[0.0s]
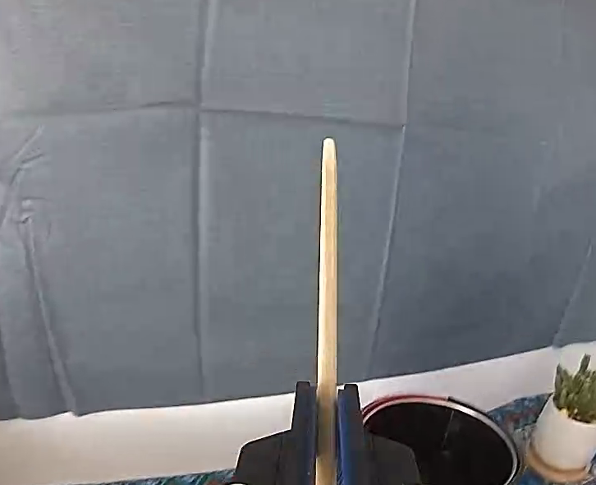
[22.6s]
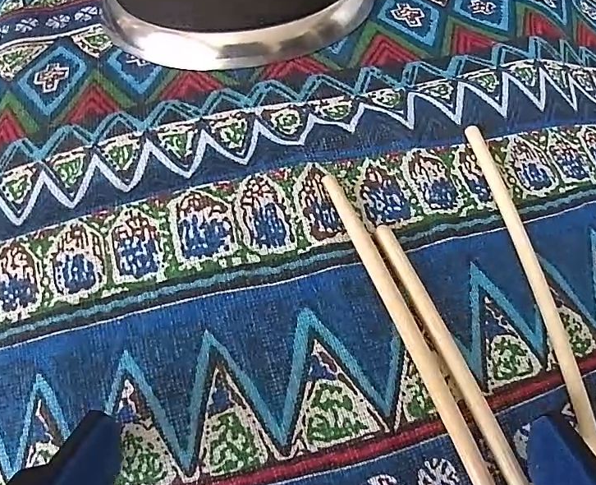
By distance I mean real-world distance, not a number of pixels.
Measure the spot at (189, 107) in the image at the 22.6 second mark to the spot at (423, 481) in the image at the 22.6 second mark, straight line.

approx. 134 millimetres

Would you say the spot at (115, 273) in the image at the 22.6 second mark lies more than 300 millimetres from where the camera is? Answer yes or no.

no

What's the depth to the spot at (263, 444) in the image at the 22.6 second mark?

approx. 114 millimetres

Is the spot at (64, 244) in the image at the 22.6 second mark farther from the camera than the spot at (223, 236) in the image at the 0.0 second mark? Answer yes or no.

no

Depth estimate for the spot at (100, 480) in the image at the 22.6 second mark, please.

approx. 94 millimetres

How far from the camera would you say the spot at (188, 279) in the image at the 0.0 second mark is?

approx. 475 millimetres

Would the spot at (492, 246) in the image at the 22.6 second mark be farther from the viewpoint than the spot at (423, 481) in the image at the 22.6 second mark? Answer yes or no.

yes

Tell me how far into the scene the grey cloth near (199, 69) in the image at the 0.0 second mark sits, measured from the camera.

approx. 418 millimetres

